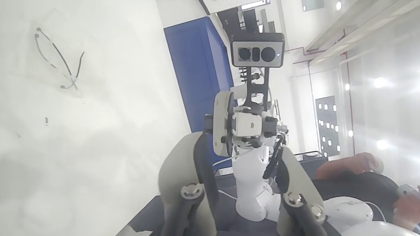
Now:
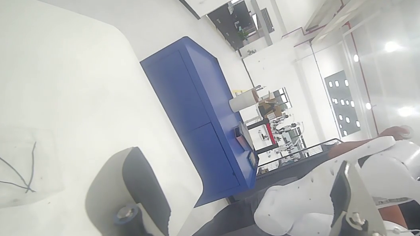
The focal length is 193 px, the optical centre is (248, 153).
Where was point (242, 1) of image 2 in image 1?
[252, 9]
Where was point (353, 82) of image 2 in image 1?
[341, 108]
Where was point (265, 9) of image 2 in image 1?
[272, 22]
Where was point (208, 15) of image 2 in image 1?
[217, 13]
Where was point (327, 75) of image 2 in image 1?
[319, 97]
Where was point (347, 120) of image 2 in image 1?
[329, 143]
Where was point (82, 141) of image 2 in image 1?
[114, 68]
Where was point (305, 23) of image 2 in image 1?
[307, 43]
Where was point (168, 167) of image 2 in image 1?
[172, 123]
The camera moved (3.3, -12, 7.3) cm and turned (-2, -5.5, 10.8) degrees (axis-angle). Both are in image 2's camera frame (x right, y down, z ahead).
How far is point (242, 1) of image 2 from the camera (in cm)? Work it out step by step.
Match in image 1: (252, 9)
Lens distortion: too large to triangulate
Estimated depth ≈ 515.3 cm
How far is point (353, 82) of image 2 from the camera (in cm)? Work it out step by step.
Match in image 1: (341, 108)
Lens distortion: small
Without the rotation = (341, 108) rotated by (2, 5.5, -10.8) degrees = (354, 79)
Parallax in y = 79 - 82 = -3 px, too small to triangulate
Estimated depth ≈ 621.2 cm
